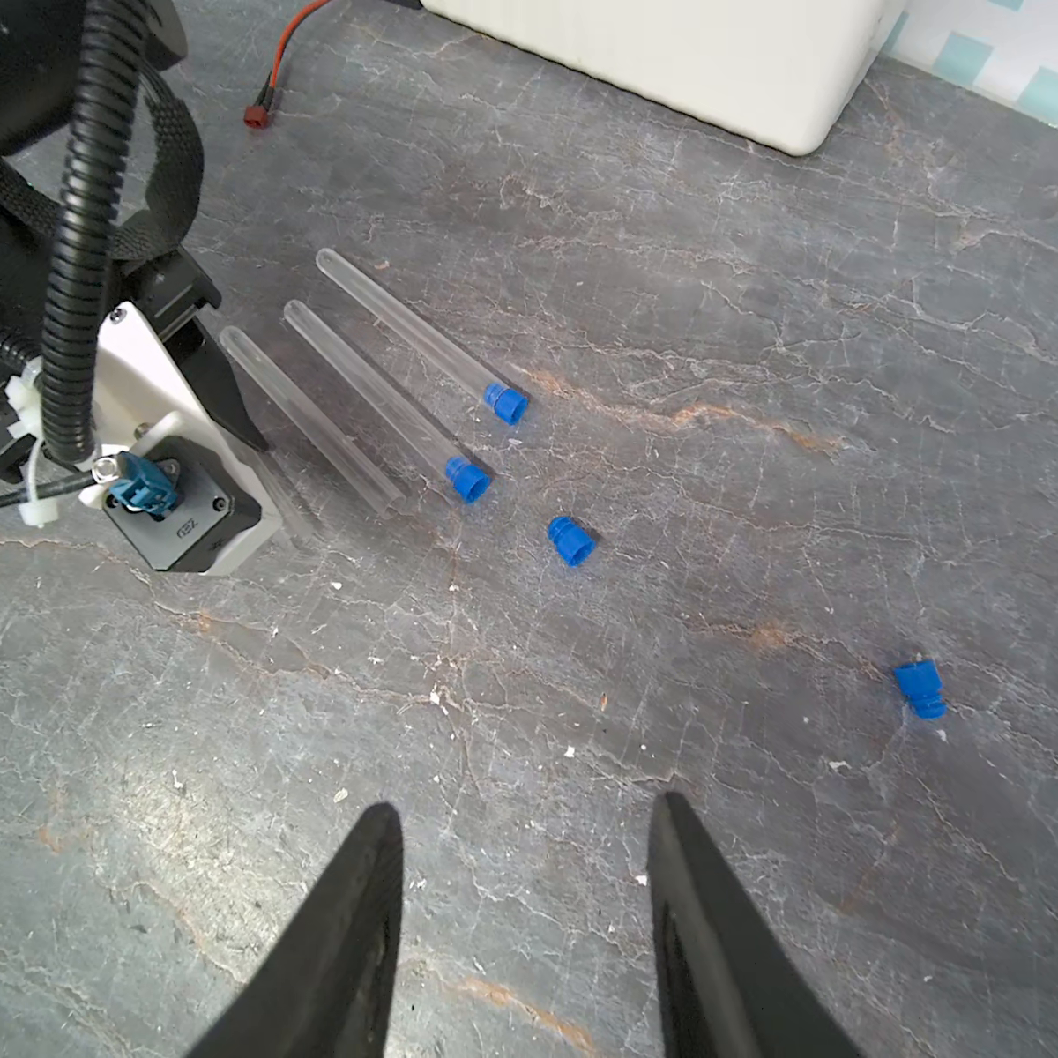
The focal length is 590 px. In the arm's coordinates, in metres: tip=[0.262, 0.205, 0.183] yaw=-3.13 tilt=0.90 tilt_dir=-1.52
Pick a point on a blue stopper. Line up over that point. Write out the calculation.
Blue stopper: pixel (569, 538)
Spot straight below the gripper: (537, 823)
Offset right in the image ≈ 0.015 m
Offset up in the image ≈ 0.115 m
Image right, in the arm's axes = (cos(yaw), sin(yaw)) = (cos(-3.13), sin(-3.13)) = (-1.000, -0.012)
Image up, in the arm's axes = (-sin(yaw), cos(yaw)) = (0.012, -1.000)
Move = offset right × image right + offset up × image up = 0.015 × (-1.000, -0.012) + 0.115 × (0.012, -1.000) = (-0.014, -0.115) m
New position = tip + move = (0.262, 0.205) + (-0.014, -0.115) = (0.248, 0.090) m
Distance to move = √((-0.014)² + (-0.115)²) = 0.116 m
Already lined up (within 0.02 m)? 0.116 ≥ 0.02, so no
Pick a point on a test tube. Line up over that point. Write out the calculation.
Test tube: pixel (421, 336)
Spot straight below the gripper: (537, 823)
Offset right in the image ≈ -0.065 m
Offset up in the image ≈ 0.234 m
Image right, in the arm's axes = (cos(yaw), sin(yaw)) = (cos(-3.13), sin(-3.13)) = (-1.000, -0.012)
Image up, in the arm's axes = (-sin(yaw), cos(yaw)) = (0.012, -1.000)
Move = offset right × image right + offset up × image up = -0.065 × (-1.000, -0.012) + 0.234 × (0.012, -1.000) = (0.068, -0.233) m
New position = tip + move = (0.262, 0.205) + (0.068, -0.233) = (0.330, -0.028) m
Distance to move = √(0.068² + (-0.233)²) = 0.243 m
Already lined up (within 0.02 m)? 0.243 ≥ 0.02, so no
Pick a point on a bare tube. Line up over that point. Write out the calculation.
Bare tube: pixel (357, 468)
Spot straight below the gripper: (537, 823)
Offset right in the image ≈ -0.093 m
Offset up in the image ≈ 0.155 m
Image right, in the arm's axes = (cos(yaw), sin(yaw)) = (cos(-3.13), sin(-3.13)) = (-1.000, -0.012)
Image up, in the arm's axes = (-sin(yaw), cos(yaw)) = (0.012, -1.000)
Move = offset right × image right + offset up × image up = -0.093 × (-1.000, -0.012) + 0.155 × (0.012, -1.000) = (0.095, -0.154) m
New position = tip + move = (0.262, 0.205) + (0.095, -0.154) = (0.357, 0.051) m
Distance to move = √(0.095² + (-0.154)²) = 0.181 m
Already lined up (within 0.02 m)? 0.181 ≥ 0.02, so no
